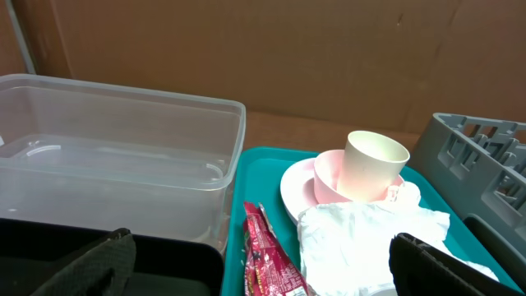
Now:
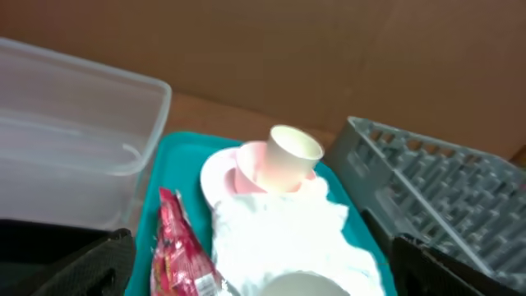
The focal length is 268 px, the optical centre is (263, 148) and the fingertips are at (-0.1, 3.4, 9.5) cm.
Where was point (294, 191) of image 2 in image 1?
[382, 199]
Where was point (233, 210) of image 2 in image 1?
[318, 221]
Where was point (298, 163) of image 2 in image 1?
[382, 168]
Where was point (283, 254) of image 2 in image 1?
[378, 268]
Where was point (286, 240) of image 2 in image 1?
[379, 252]
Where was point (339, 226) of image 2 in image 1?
[440, 236]
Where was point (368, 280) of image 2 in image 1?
out of view
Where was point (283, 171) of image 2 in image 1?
[366, 178]
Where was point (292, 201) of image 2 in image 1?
[382, 210]
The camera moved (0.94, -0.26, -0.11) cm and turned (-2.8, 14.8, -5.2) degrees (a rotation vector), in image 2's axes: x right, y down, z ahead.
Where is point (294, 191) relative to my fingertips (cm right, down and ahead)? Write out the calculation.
In image 1: (382, 199)
Lens distortion: small
Without the rotation = (382, 199) rotated by (2.8, -14.8, 5.2) degrees = (302, 189)
Disparity in x = 302 - 294 = 8 px, too small to triangulate
Depth by eye ≈ 35.3 cm
Right of the camera = (x - centre x) × depth / focal length = (294 - 263) × 35.3 / 268 = 4.1 cm
Down from the camera = (y - centre y) × depth / focal length = (191 - 148) × 35.3 / 268 = 5.7 cm
From the fingertips = (right, down, depth) - fingertips = (4.1, 5.7, 35.3) - (-0.1, 3.4, 9.5) = (4.2, 2.3, 25.8) cm
Between the fingers? no
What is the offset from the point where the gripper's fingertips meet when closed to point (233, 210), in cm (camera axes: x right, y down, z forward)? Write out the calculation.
In image 1: (318, 221)
Lens distortion: small
Without the rotation = (318, 221) rotated by (2.8, -14.8, 5.2) degrees = (242, 207)
Disparity in x = 242 - 233 = 9 px, too small to triangulate
Depth by eye ≈ 27.1 cm
Right of the camera = (x - centre x) × depth / focal length = (233 - 263) × 27.1 / 268 = -3.0 cm
Down from the camera = (y - centre y) × depth / focal length = (210 - 148) × 27.1 / 268 = 6.3 cm
From the fingertips = (right, down, depth) - fingertips = (-3.0, 6.3, 27.1) - (-0.1, 3.4, 9.5) = (-2.9, 2.9, 17.6) cm
Between the fingers? no
